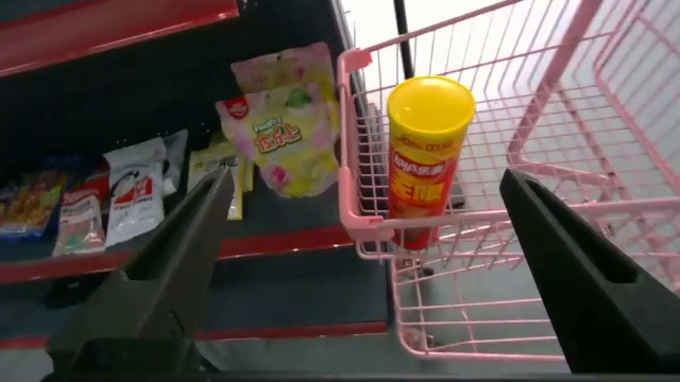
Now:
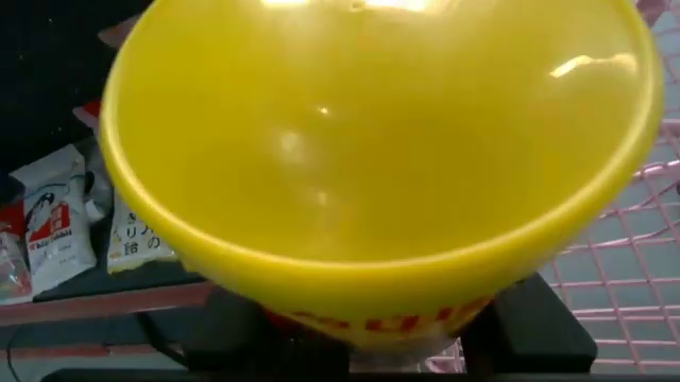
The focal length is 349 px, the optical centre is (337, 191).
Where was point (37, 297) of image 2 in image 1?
[109, 248]
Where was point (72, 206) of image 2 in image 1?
[154, 180]
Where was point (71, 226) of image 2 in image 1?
[153, 194]
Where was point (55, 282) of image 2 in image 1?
[130, 236]
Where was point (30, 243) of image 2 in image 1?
[114, 205]
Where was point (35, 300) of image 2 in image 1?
[106, 251]
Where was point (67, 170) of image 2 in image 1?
[150, 156]
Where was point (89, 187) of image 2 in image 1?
[165, 170]
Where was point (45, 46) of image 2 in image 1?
[172, 68]
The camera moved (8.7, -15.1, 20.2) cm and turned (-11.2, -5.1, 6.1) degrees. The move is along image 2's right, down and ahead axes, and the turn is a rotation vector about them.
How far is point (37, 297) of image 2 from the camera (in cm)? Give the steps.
In image 1: (109, 248)
Lens distortion: small
Without the rotation = (109, 248) rotated by (11.2, 5.1, -6.1) degrees = (158, 199)
Disparity in x = 158 - 37 = 121 px
Pixels from centre = 158 - 337 = -179 px
Depth = (focal length · move right - pixels from centre · move ahead) / disparity = (349 · 8.7 - (-179) · 20.2) / 121 = (3036.3 - (-3615.8)) / 121 = 6652.1 / 121 = 55.0 cm
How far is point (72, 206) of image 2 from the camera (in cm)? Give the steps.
In image 1: (154, 180)
Lens distortion: small
Without the rotation = (154, 180) rotated by (11.2, 5.1, -6.1) degrees = (185, 130)
Disparity in x = 185 - 72 = 113 px
Pixels from centre = 185 - 337 = -152 px
Depth = (focal length · move right - pixels from centre · move ahead) / disparity = (349 · 8.7 - (-152) · 20.2) / 113 = (3036.3 - (-3070.4)) / 113 = 6106.7 / 113 = 54.0 cm
